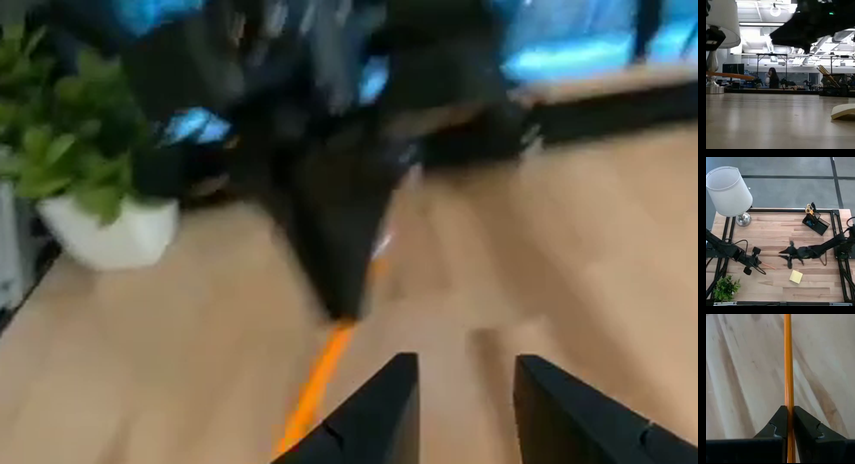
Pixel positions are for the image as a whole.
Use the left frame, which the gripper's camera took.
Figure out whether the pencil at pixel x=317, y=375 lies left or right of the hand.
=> That's left.
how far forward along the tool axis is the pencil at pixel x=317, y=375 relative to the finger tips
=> Roughly 7.2 in.
